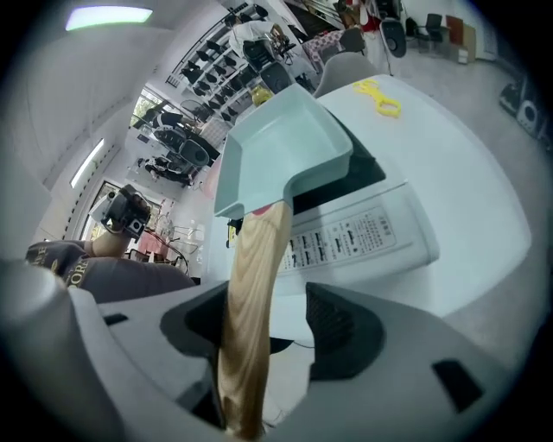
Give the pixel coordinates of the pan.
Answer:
(280, 146)

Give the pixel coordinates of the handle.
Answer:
(256,284)

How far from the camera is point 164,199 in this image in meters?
3.654

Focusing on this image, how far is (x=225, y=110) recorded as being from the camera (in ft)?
7.654

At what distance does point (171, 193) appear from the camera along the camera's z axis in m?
3.775
